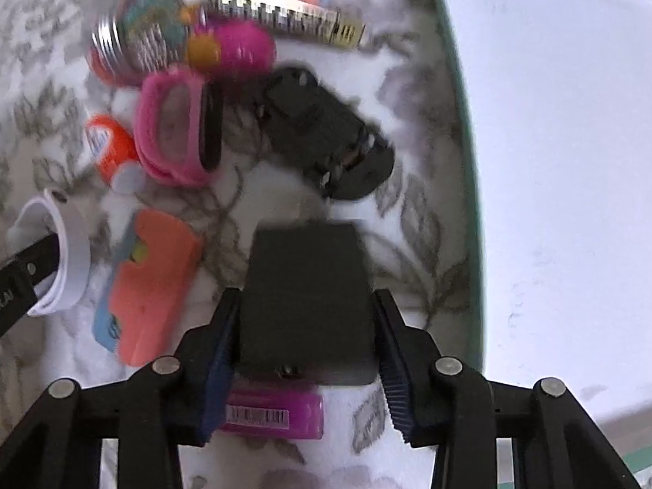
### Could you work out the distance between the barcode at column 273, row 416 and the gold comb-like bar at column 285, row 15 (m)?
0.18 m.

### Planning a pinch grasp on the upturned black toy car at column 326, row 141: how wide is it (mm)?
35 mm.

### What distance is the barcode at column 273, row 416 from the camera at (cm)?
12 cm.

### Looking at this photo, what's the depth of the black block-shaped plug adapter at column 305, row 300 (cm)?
10 cm.

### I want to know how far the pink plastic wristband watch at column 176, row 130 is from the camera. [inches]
8 in.

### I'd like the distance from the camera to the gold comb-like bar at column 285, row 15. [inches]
6 in.

